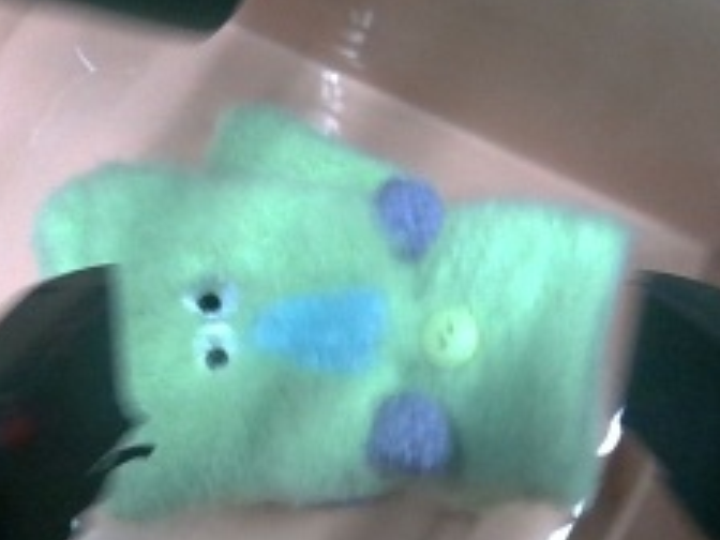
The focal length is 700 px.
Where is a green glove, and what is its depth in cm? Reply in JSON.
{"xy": [335, 329], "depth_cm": 13.1}
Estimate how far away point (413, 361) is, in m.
0.132
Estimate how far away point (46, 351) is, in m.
0.071
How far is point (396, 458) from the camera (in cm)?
12.9
